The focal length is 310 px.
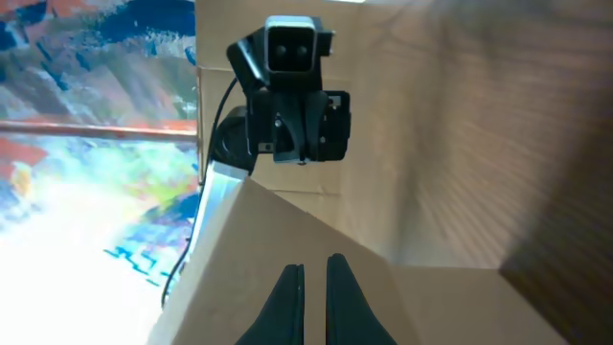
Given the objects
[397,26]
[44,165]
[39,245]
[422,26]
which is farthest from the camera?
[39,245]

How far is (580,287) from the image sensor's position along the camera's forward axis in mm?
187

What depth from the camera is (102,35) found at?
3.009 feet

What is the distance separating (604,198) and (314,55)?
225 millimetres

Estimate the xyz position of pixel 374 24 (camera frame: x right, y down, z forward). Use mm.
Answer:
(167, -343, 724)

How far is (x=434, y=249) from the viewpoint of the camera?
0.375 meters

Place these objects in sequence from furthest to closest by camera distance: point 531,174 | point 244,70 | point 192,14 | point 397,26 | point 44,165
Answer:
point 44,165 → point 192,14 → point 397,26 → point 244,70 → point 531,174

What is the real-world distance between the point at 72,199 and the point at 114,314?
0.528 metres

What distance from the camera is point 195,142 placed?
3.414ft

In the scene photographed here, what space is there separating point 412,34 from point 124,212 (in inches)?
43.41

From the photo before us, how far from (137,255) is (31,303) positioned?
50.3 centimetres

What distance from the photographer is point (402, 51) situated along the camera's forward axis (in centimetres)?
52.7

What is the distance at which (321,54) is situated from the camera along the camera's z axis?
0.283m

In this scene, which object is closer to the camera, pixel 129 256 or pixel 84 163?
pixel 84 163

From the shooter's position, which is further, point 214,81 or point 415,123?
point 214,81

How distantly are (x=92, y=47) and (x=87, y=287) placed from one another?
3.025ft

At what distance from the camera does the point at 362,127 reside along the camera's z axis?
806 mm

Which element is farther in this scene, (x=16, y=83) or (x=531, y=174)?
(x=16, y=83)

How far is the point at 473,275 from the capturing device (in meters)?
0.259

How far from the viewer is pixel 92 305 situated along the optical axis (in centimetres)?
125.8

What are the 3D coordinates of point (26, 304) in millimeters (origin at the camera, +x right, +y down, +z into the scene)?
(-1115, 535, 1240)

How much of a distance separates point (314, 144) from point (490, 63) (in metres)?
0.184

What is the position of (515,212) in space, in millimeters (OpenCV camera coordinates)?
(168, 33, 244)
